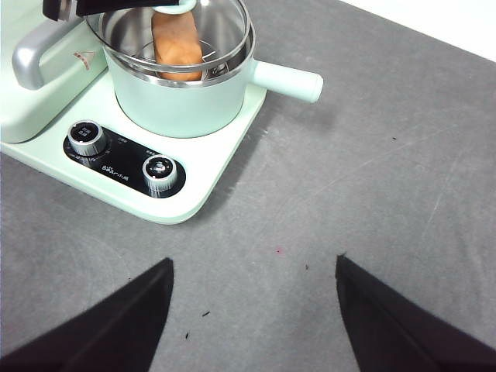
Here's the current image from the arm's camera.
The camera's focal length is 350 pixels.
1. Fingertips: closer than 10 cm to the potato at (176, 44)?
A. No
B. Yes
A
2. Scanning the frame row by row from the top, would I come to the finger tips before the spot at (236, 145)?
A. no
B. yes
A
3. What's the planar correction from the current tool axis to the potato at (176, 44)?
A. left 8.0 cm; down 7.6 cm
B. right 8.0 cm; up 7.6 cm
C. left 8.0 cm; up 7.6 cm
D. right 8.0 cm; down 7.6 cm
C
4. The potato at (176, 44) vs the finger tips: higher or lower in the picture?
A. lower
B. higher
B
